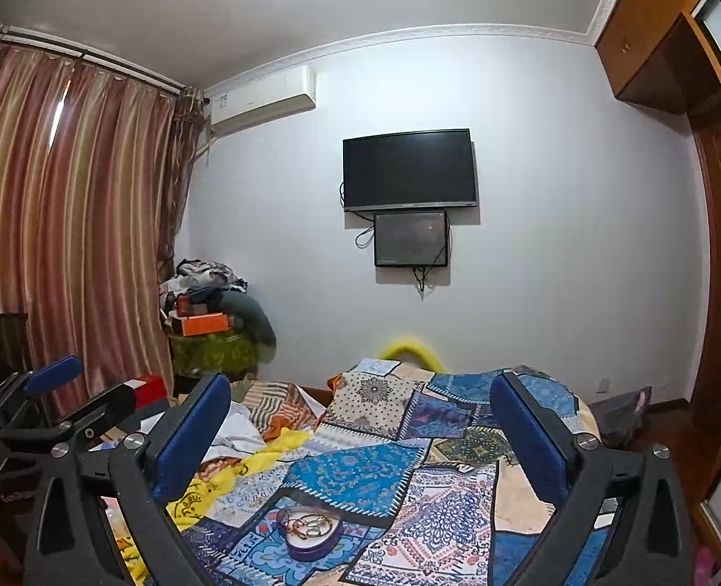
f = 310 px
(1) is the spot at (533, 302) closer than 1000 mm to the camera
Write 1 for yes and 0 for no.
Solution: 0
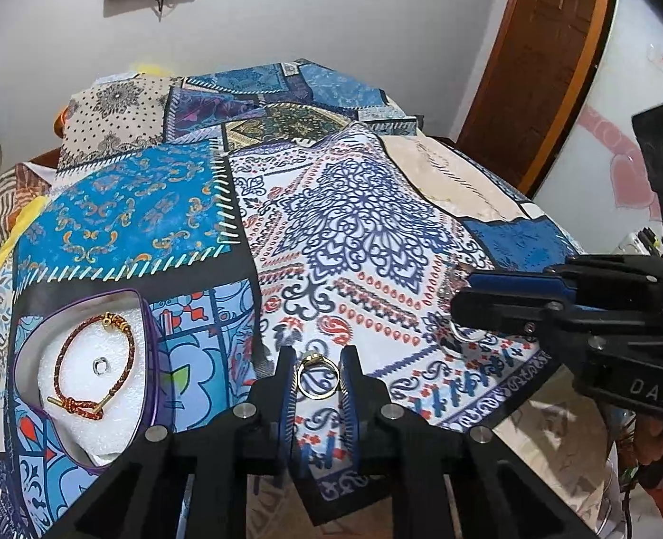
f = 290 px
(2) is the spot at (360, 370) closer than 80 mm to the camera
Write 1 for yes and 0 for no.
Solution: 0
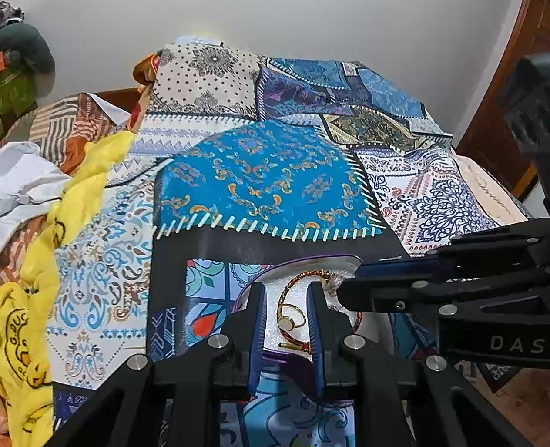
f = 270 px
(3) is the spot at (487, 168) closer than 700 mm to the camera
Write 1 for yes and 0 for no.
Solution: 0
